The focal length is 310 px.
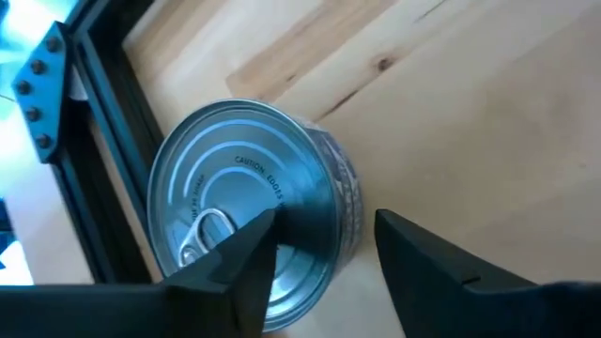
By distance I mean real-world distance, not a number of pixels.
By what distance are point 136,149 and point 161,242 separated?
5.2 cm

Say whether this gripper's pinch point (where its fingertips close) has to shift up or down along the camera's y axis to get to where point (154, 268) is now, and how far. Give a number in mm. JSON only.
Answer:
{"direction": "down", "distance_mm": 31}

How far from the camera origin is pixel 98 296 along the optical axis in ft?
0.113

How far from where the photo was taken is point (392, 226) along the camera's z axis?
8.9 centimetres

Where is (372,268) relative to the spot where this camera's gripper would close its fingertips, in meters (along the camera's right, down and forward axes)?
(0.017, 0.019, 0.009)

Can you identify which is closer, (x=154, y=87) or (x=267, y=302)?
(x=267, y=302)

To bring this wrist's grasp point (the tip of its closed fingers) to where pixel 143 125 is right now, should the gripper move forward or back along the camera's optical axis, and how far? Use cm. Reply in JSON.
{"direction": "forward", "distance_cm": 4.5}

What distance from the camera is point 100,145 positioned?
167mm

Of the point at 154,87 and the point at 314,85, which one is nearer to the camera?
the point at 314,85

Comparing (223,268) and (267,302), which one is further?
(267,302)

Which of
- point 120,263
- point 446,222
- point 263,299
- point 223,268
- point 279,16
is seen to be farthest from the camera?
point 120,263

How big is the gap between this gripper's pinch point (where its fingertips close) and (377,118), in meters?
0.043

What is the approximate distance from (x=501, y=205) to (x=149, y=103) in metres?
0.167

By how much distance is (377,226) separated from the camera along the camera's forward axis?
104 millimetres

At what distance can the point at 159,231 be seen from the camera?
0.119m

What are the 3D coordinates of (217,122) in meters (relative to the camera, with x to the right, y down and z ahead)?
(-0.029, -0.017, 0.104)

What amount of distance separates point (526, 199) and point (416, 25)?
0.227ft

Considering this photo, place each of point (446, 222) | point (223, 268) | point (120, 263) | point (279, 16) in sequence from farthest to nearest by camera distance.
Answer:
point (120, 263), point (279, 16), point (446, 222), point (223, 268)

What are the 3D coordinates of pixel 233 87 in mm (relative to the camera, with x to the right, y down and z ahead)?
(-32, -39, 139)

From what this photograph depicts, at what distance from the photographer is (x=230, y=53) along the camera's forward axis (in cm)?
13.9

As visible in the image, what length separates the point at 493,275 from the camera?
62 mm

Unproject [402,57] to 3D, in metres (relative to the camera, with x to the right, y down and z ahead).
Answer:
(0.036, -0.041, 0.109)

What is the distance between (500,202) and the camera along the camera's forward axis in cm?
10.0

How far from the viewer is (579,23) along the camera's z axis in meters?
0.089

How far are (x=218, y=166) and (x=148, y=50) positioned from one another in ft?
0.318

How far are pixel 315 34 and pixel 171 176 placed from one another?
0.080 meters

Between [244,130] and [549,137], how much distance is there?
9.6 centimetres
